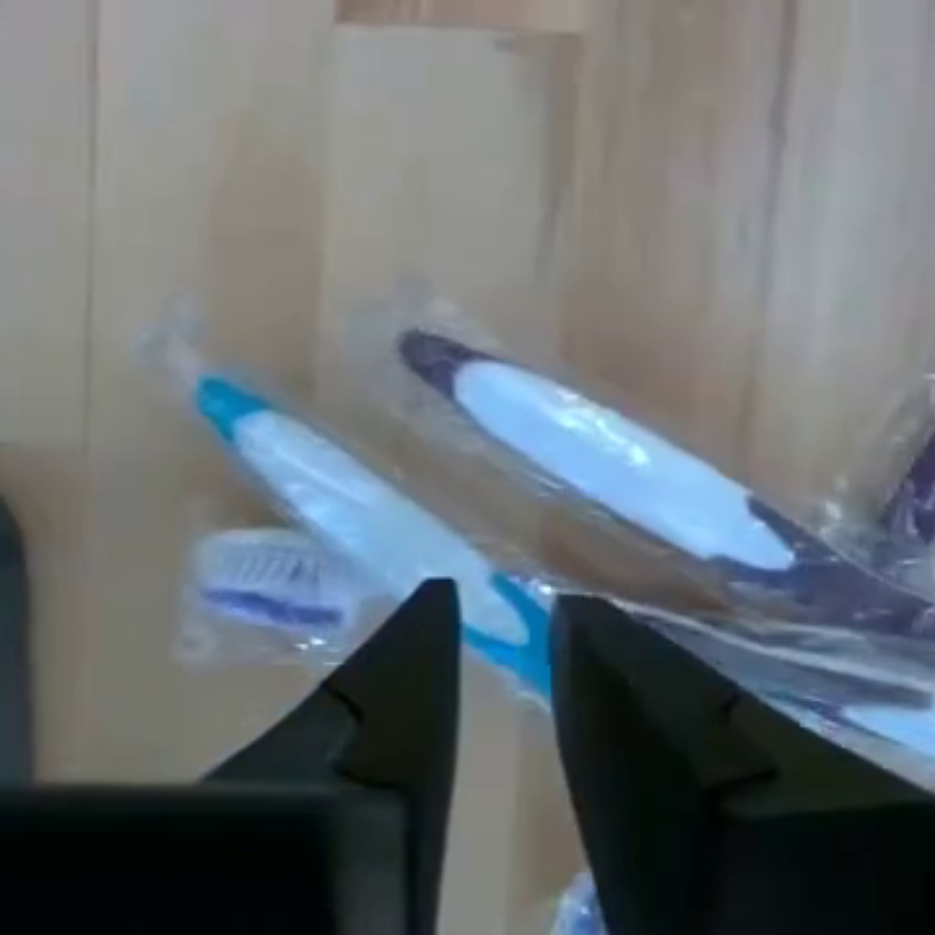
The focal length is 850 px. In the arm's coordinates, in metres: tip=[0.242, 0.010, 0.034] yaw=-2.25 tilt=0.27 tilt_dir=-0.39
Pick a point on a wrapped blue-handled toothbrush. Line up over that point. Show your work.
Wrapped blue-handled toothbrush: at (489, 611)
Spot straight below the gripper: (504, 557)
Offset right in the image ≈ -0.002 m
Offset up in the image ≈ -0.008 m
Image right, in the arm's axes = (cos(yaw), sin(yaw)) = (cos(-2.25), sin(-2.25)) = (-0.628, -0.778)
Image up, in the arm's axes = (-sin(yaw), cos(yaw)) = (0.778, -0.628)
Move = offset right × image right + offset up × image up = -0.002 × (-0.628, -0.778) + (-0.008) × (0.778, -0.628) = (-0.005, 0.007) m
New position = tip + move = (0.242, 0.010) + (-0.005, 0.007) = (0.237, 0.017) m
Length of the move = √((-0.005)² + 0.007²) = 0.009 m
Lined up already (within 0.02 m)? 0.009 < 0.02, so yes
